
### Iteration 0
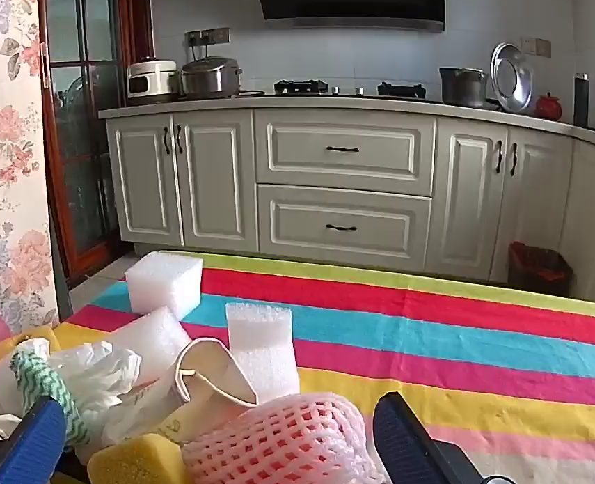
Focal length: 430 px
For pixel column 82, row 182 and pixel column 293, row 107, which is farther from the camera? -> pixel column 82, row 182
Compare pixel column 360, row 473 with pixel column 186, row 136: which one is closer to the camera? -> pixel column 360, row 473

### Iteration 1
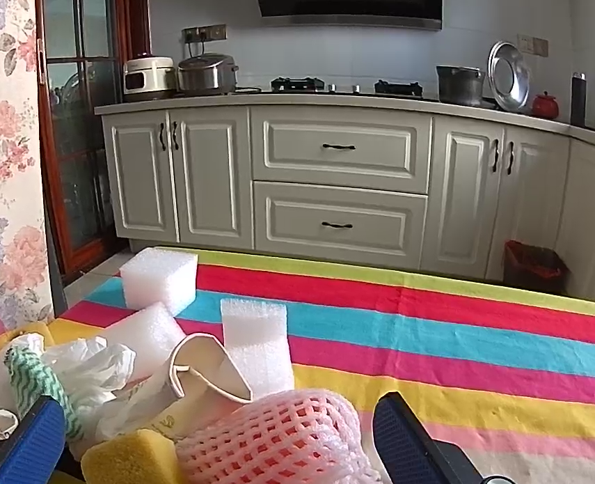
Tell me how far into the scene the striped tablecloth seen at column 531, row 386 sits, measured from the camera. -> 0.33 metres

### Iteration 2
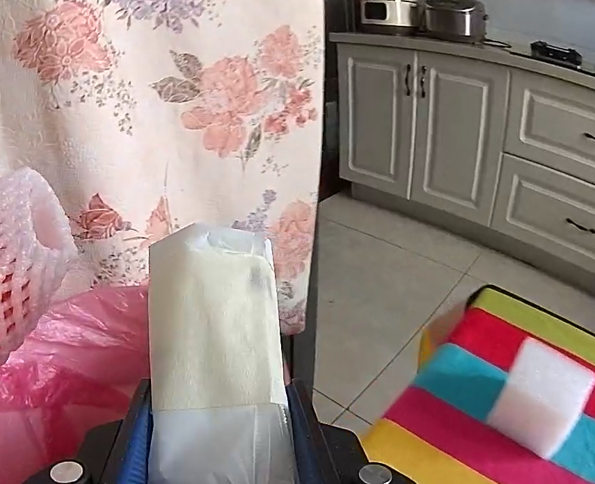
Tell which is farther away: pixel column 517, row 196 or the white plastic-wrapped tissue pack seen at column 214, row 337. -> pixel column 517, row 196
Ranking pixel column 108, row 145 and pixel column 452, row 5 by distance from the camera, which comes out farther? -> pixel column 452, row 5
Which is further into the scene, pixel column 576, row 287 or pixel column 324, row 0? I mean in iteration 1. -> pixel column 324, row 0

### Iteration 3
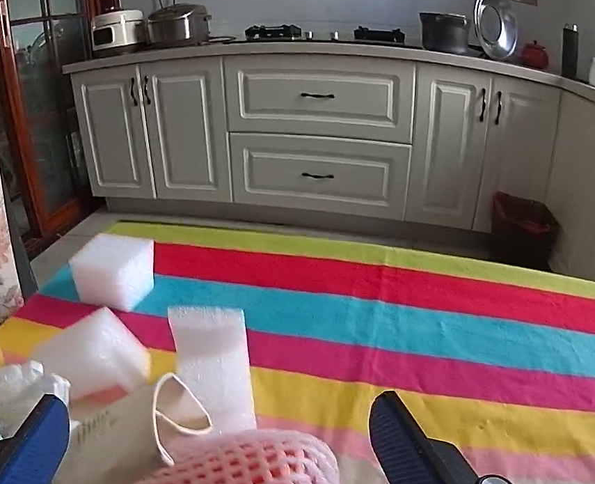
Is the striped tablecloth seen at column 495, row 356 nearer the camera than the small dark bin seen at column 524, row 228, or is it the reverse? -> the striped tablecloth
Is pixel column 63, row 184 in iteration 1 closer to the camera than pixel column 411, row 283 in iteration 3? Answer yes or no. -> no
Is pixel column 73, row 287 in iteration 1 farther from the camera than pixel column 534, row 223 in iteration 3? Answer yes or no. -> yes
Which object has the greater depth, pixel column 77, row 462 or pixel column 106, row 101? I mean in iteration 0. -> pixel column 106, row 101
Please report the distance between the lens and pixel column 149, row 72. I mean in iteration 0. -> 1.92 metres
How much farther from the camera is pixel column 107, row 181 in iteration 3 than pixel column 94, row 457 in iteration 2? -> 1.87 metres
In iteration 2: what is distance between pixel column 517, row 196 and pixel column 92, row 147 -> 1.57 metres
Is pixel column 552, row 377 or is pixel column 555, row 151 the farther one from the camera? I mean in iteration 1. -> pixel column 555, row 151
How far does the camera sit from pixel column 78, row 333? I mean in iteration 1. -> 0.40 metres
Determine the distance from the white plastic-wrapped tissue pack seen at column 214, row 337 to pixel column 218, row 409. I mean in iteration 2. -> 0.02 metres
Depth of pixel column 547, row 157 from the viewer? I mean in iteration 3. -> 1.48 metres
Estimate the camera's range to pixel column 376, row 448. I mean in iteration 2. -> 0.28 metres
